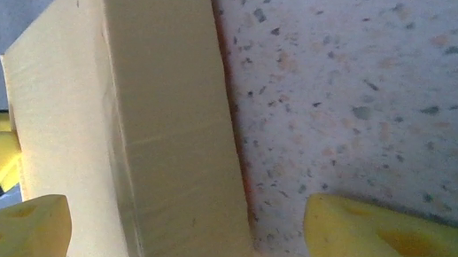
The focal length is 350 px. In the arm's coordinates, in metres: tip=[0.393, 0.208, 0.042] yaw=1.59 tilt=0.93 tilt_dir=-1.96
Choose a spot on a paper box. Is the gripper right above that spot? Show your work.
Paper box: pixel (115, 79)
Where the gripper would land: (262, 179)
Gap right in the image ≈ -0.015 m
Gap up in the image ≈ 0.035 m
Image right, in the arm's axes = (cos(yaw), sin(yaw)) = (cos(1.59), sin(1.59)) = (-0.019, 1.000)
Image up, in the arm's axes = (-sin(yaw), cos(yaw)) = (-1.000, -0.019)
Move = gap right * image right + gap up * image up = -0.015 * (-0.019, 1.000) + 0.035 * (-1.000, -0.019) = (-0.035, -0.016) m
Goal = tip + move = (0.393, 0.208) + (-0.035, -0.016) = (0.358, 0.192) m
Distance to move = sqrt((-0.035)^2 + (-0.016)^2) = 0.038 m
Lined up (within 0.02 m)? 0.038 >= 0.02, so no
